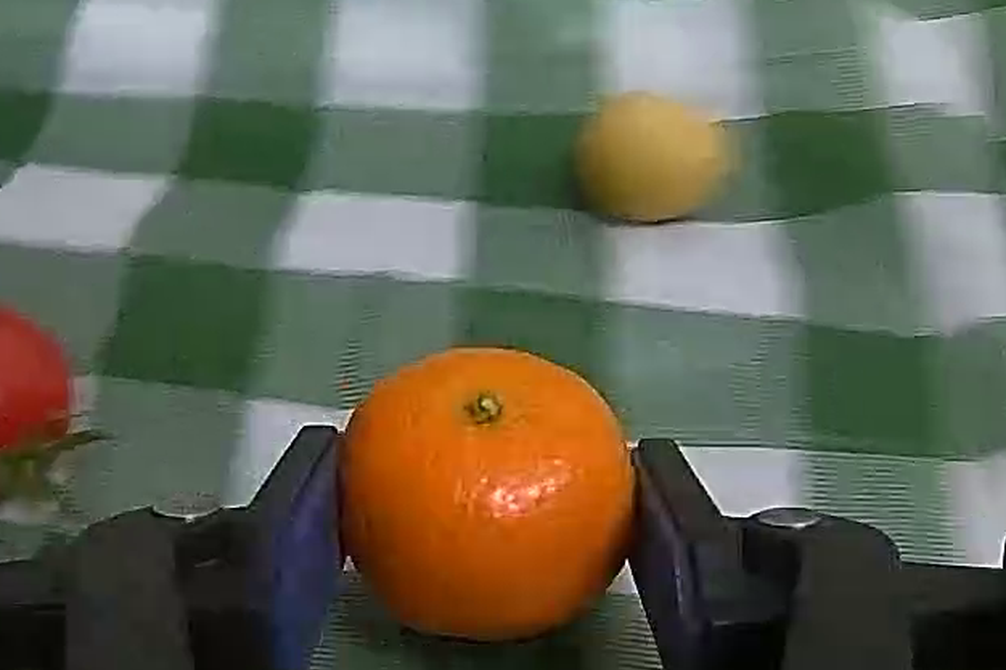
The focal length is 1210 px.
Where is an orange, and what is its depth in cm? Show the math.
Location: (489, 484)
Opposite edges: (487, 349), (487, 638)
Size in pixels = 638 - 349 = 289 px
True size ≈ 3.2 cm
Distance from the camera = focal length · true size / size in pixels = 1210 · 3.2 / 289 = 13.4 cm
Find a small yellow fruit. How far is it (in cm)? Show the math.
Location: (650, 158)
Opposite edges: (576, 157), (733, 157)
Size in pixels = 733 - 576 = 157 px
True size ≈ 3.1 cm
Distance from the camera = focal length · true size / size in pixels = 1210 · 3.1 / 157 = 23.9 cm
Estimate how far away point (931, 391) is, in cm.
20.2
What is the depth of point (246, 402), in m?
0.195
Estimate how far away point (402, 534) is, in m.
0.123
